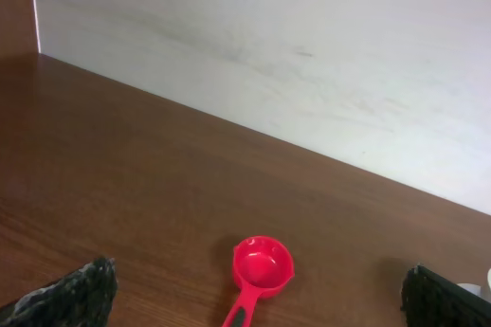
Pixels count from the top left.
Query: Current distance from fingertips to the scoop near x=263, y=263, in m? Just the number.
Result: 0.225
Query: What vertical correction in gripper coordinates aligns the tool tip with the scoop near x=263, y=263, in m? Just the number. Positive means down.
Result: 0.150
